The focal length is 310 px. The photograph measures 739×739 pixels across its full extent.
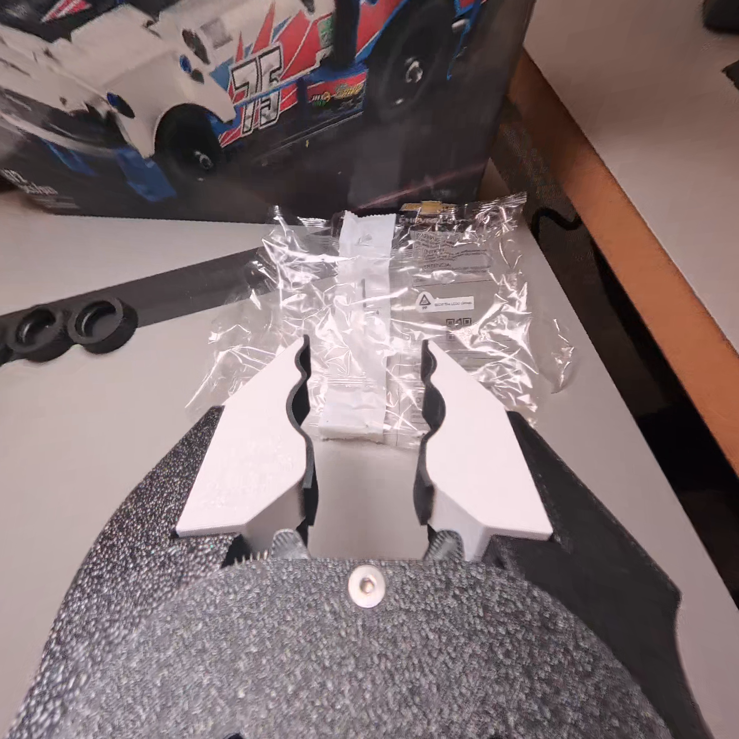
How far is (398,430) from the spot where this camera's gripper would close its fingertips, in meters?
0.067

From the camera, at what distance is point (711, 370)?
14.8 centimetres

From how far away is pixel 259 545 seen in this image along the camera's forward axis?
65mm

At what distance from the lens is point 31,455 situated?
0.695 ft

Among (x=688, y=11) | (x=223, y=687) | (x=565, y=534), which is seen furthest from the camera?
(x=688, y=11)

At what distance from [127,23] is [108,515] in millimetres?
267

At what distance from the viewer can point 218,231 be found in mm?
270

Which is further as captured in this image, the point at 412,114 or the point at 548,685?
the point at 412,114

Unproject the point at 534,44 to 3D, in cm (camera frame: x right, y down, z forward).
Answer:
(11.6, -23.0, 21.9)

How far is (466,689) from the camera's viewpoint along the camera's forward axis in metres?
0.040

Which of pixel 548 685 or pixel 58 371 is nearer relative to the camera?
pixel 548 685

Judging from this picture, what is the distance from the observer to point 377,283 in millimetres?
218

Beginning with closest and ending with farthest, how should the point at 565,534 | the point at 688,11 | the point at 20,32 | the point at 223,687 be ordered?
the point at 223,687 < the point at 565,534 < the point at 20,32 < the point at 688,11

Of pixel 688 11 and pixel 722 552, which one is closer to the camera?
pixel 722 552

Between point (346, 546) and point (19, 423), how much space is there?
0.814 ft

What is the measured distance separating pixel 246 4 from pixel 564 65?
206 mm

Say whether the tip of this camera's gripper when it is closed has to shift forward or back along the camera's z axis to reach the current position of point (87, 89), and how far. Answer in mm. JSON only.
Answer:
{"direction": "forward", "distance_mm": 26}

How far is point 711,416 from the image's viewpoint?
0.153 metres

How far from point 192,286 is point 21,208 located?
8.38 inches

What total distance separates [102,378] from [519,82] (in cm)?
37.8

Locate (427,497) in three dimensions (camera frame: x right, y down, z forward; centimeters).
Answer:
(1.4, 3.1, 7.4)

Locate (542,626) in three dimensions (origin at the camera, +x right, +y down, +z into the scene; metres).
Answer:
(0.025, 0.038, 0.045)

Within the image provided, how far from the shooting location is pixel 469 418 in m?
0.089

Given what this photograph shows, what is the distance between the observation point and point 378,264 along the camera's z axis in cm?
21.9

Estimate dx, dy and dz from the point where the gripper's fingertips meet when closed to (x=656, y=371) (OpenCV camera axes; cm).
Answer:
(17.6, 1.6, 3.7)

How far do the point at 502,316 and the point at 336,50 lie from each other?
0.539 ft

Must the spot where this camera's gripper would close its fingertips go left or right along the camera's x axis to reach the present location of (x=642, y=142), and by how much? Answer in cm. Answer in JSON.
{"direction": "right", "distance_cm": 16.2}
